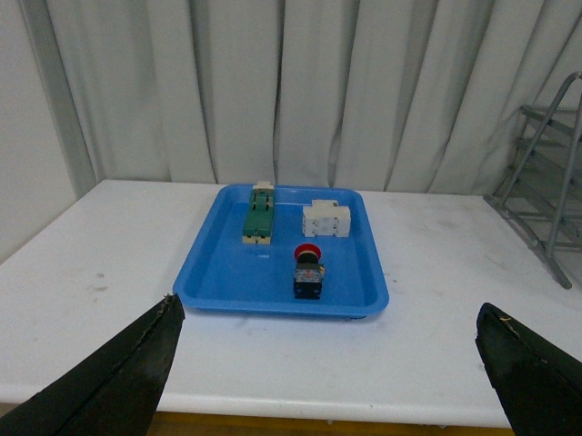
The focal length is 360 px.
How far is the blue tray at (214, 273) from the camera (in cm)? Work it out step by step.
True size ~ 26.4 cm
Opposite edges: (194, 244), (377, 256)
Size in the image = sqrt((377 - 194)**2 + (256 - 244)**2) = 183 px
Depth = focal length * true size / size in the image = 360 * 26.4 / 183 = 51.9 cm
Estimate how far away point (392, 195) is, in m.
0.747
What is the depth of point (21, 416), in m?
0.060
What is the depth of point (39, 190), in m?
0.606
